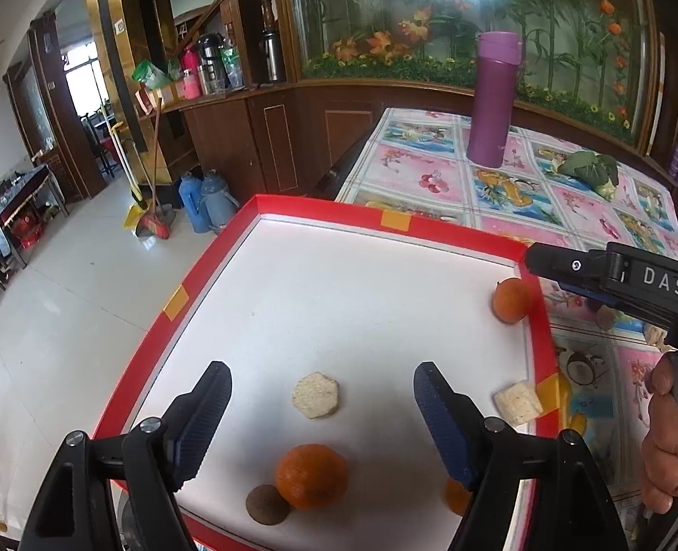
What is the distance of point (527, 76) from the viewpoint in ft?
2.892

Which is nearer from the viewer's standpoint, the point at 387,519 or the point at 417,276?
the point at 387,519

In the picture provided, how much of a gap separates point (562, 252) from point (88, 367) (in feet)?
5.489

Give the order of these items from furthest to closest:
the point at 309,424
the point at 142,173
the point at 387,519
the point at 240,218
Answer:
the point at 142,173, the point at 240,218, the point at 309,424, the point at 387,519

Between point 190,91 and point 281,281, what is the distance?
165.2 cm

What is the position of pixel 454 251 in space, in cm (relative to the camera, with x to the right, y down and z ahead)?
(10.5, -2.2, 25.1)

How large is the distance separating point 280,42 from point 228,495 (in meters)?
1.618

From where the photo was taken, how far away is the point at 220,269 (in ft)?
0.768

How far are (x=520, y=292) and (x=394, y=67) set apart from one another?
1.284 meters

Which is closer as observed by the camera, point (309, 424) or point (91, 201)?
point (309, 424)

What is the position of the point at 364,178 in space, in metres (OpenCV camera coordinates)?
(0.032, -0.120, 0.350)

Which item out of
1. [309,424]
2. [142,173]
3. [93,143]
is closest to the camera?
[309,424]

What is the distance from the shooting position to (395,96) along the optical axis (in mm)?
1103

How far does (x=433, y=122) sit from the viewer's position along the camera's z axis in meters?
0.517

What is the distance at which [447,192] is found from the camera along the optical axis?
34.2 cm

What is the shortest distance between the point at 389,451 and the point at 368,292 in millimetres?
117

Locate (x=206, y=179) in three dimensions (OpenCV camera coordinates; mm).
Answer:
(-688, -510, 1369)

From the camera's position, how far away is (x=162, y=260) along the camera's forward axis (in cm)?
149.7

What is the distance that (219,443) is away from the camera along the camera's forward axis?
142 millimetres

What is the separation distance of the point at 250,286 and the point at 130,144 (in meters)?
2.106

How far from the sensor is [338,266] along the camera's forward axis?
241 mm

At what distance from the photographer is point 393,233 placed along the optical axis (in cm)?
25.9

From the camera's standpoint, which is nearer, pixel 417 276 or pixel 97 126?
pixel 417 276
